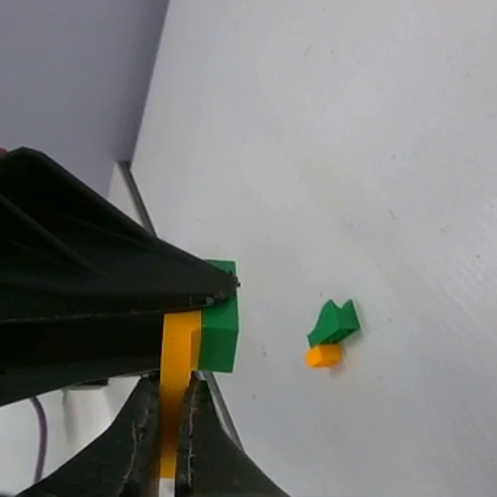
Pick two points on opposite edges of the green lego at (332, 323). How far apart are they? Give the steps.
Physical size ~ 2.4 cm
Edge pixels: (329, 300), (335, 341)
Size in pixels = sqrt((335 - 329)**2 + (341 - 300)**2) = 41 px
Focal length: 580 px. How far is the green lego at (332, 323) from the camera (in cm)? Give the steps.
Distance from the camera = focal length * physical size / size in pixels = 580 * 2.4 / 41 = 34.0 cm
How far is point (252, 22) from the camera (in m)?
0.445
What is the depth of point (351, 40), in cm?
33.6
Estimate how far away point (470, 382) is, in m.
0.265
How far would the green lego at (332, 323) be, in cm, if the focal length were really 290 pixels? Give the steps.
Distance from the camera = focal length * physical size / size in pixels = 290 * 2.4 / 41 = 17.0 cm
